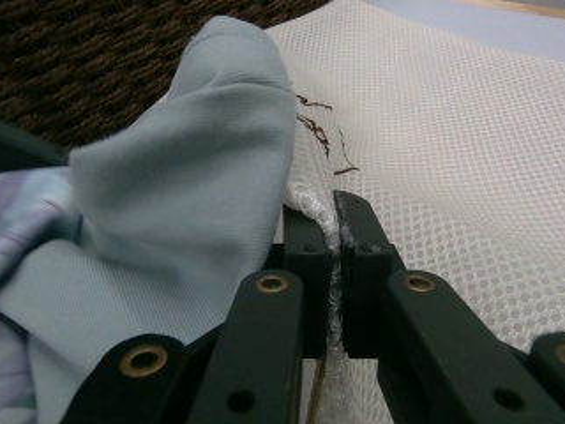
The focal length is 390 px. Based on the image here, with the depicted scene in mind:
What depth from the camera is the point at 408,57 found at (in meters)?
0.276

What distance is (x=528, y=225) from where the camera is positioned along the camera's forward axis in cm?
17.4

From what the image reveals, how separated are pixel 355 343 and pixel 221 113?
63 millimetres

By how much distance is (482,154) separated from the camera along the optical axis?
0.681 ft

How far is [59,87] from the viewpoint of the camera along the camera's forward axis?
22.4 centimetres

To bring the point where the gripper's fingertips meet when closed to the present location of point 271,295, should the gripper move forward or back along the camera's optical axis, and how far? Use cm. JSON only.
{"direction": "back", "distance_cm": 4.3}

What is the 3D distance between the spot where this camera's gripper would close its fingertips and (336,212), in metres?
0.018

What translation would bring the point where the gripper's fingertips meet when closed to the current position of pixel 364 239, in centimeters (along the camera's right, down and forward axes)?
(0.3, -0.1, -3.0)

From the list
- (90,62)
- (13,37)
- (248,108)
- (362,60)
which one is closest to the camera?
(248,108)

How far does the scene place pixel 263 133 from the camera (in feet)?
0.323

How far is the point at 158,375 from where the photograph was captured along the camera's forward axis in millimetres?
54

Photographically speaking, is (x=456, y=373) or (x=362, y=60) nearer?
(x=456, y=373)

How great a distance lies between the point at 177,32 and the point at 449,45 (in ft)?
0.634

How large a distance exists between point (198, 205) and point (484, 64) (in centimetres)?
24.2

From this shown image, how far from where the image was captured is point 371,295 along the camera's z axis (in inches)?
3.09

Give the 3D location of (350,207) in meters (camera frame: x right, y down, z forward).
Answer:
(0.017, -0.001, 0.097)

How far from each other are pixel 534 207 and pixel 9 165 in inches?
9.14

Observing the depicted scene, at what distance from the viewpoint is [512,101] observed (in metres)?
0.226

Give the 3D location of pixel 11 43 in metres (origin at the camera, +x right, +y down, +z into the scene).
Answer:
(-0.136, -0.085, 0.199)

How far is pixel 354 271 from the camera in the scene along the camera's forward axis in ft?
0.253

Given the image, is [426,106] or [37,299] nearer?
[37,299]

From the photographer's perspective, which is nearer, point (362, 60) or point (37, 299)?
point (37, 299)

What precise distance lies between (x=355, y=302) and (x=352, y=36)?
0.278m

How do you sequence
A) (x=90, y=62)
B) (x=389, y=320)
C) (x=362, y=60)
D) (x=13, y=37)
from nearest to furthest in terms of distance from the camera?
1. (x=389, y=320)
2. (x=13, y=37)
3. (x=90, y=62)
4. (x=362, y=60)

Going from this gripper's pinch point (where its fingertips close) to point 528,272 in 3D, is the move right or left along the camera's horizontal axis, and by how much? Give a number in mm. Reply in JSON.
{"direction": "right", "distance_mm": 68}

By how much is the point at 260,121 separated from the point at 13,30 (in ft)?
0.577

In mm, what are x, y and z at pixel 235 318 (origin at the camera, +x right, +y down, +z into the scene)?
(-8, 17, 63)
